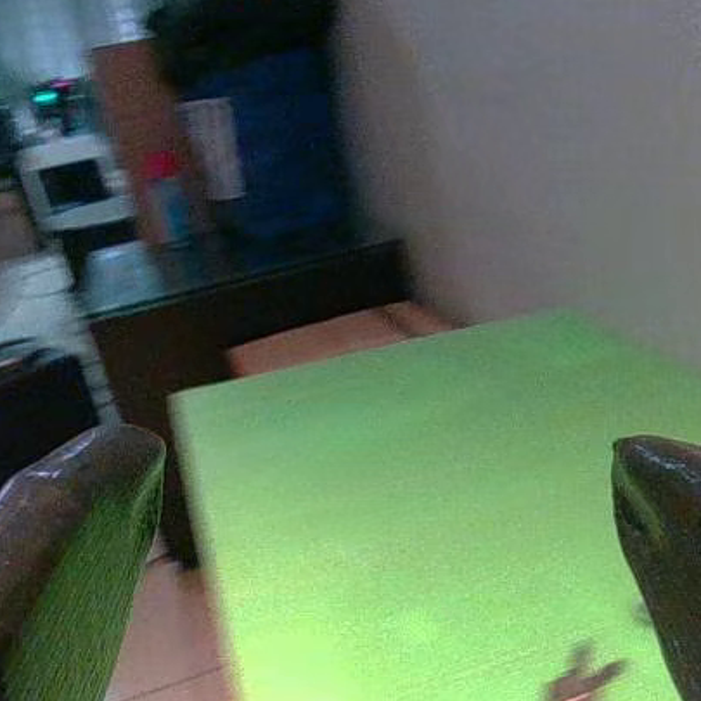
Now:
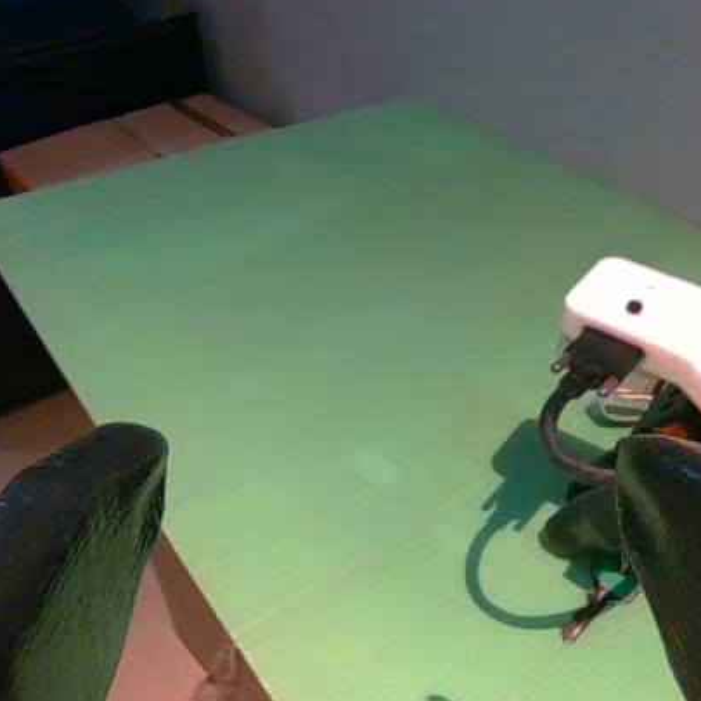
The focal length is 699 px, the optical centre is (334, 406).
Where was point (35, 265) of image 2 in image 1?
[214, 438]
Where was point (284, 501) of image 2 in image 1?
[332, 644]
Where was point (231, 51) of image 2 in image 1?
[429, 267]
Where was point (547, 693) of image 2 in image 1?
out of view
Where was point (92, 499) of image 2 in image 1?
on the gripper
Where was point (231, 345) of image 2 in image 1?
[335, 513]
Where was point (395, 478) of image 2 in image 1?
[430, 640]
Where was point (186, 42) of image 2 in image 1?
[393, 261]
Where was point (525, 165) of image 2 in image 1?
[656, 371]
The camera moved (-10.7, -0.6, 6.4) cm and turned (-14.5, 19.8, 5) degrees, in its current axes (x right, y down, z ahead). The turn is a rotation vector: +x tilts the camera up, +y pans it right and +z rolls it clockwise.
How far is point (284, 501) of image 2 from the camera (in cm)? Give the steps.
In image 1: (332, 644)
Lens distortion: small
With the camera's turn undone = (332, 644) rotated by (14.5, -19.8, -5) degrees = (100, 475)
Parallax in x = 100 - 284 = -184 px
Pixels from centre = 100 - 334 = -234 px
Depth = (focal length * move right - pixels from centre * move ahead) / parallax = (699 * (-10.7) - (-234) * 6.4) / (-184) = (-7479.3 - (-1497.6)) / (-184) = -5981.7 / (-184) = 32.5 cm
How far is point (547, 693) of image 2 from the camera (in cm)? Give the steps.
In image 1: out of view, so can't triangulate
Depth ≈ 26.2 cm
